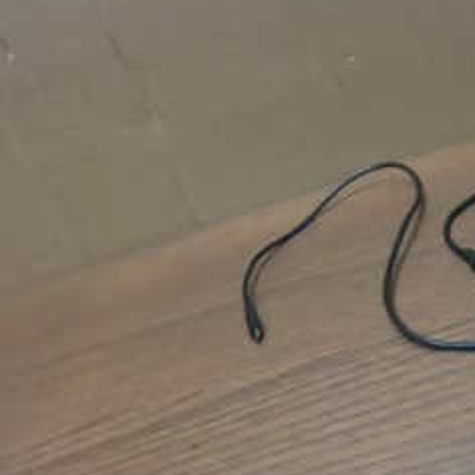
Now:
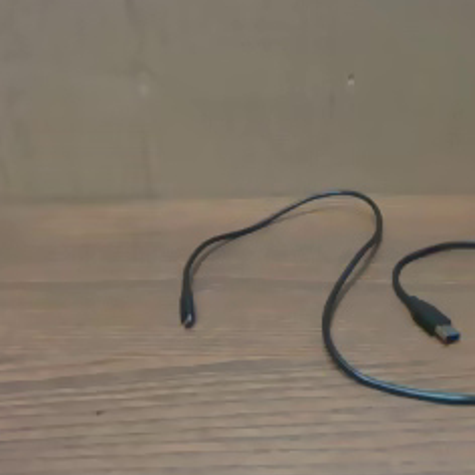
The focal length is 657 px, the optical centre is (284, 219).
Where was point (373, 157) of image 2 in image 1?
[396, 123]
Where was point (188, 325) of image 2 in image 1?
[258, 339]
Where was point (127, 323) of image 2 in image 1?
[202, 353]
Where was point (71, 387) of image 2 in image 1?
[165, 429]
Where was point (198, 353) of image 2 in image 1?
[274, 364]
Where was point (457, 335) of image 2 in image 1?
out of view
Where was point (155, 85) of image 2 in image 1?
[168, 121]
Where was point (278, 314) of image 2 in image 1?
[341, 305]
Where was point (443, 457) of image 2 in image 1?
out of view
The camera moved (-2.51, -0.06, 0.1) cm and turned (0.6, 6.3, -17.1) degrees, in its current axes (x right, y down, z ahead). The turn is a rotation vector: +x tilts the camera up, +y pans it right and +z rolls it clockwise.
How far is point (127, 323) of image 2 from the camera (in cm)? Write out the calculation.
Same point in image 1: (202, 353)
Lens distortion: small
Corrected for the turn = (202, 353) rotated by (-0.6, -6.3, 17.1) degrees = (90, 322)
Shift in x = 90 − 127 = -37 px
Pixels from centre = 90 − 284 = -194 px
Depth = (focal length × move right − pixels from centre × move ahead) / shift = (657 × (-2.51) − (-194) × 0.1) / (-37) = (-1649.07 − (-19.4)) / (-37) = -1629.67 / (-37) = 44.0 cm
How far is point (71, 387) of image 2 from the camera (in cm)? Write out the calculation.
Same point in image 1: (165, 429)
Lens distortion: small
Corrected for the turn = (165, 429) rotated by (-0.6, -6.3, 17.1) degrees = (29, 386)
Shift in x = 29 − 71 = -42 px
Pixels from centre = 29 − 284 = -255 px
Depth = (focal length × move right − pixels from centre × move ahead) / shift = (657 × (-2.51) − (-255) × 0.1) / (-42) = (-1649.07 − (-25.5)) / (-42) = -1623.57 / (-42) = 38.7 cm
